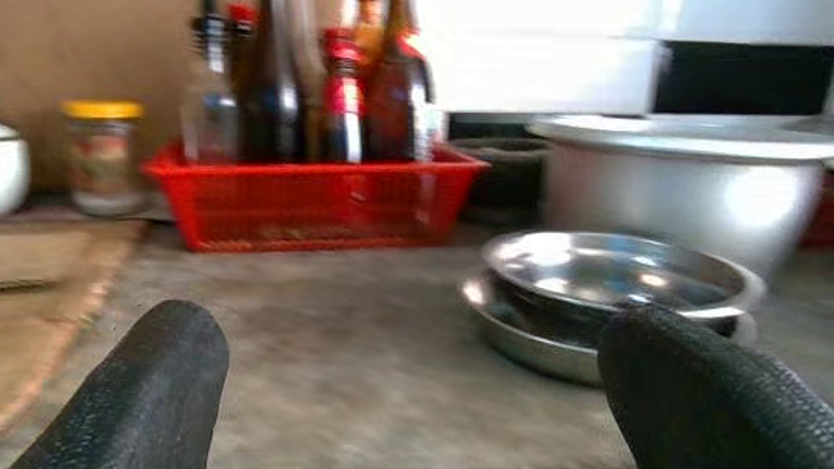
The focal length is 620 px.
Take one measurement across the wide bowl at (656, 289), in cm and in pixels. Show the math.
Physical size ≈ 14.3 cm
Endpoints: (503, 285), (763, 293)
Size in pixels = √((763 − 503)² + (293 − 285)²) = 260 px
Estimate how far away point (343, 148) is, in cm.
57.5
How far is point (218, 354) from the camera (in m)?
0.096
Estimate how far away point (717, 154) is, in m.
0.414
